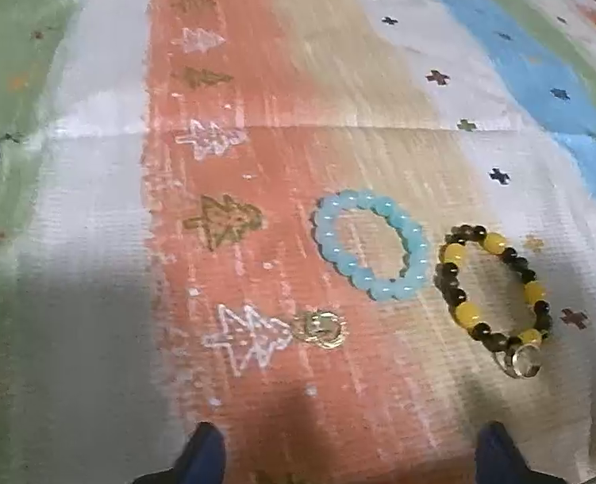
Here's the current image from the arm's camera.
### In this picture, how far from the camera is the spot at x=130, y=186? Report lengths in centimeters.
Roughly 26.7 cm.

### Where along the depth axis is the spot at x=320, y=109, counting from the camera? Report lengths in centimeters.
Roughly 33.7 cm.

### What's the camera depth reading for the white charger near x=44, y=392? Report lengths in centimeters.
No white charger in view.

### Where in the image do you see the striped cloth, and how far from the camera (in centimeters)?
x=24, y=186, 25.5 cm

### the depth at the small gold charm near x=321, y=330? Report lengths in centimeters.
Roughly 23.0 cm.

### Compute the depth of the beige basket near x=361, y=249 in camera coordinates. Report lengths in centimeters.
Not visible.

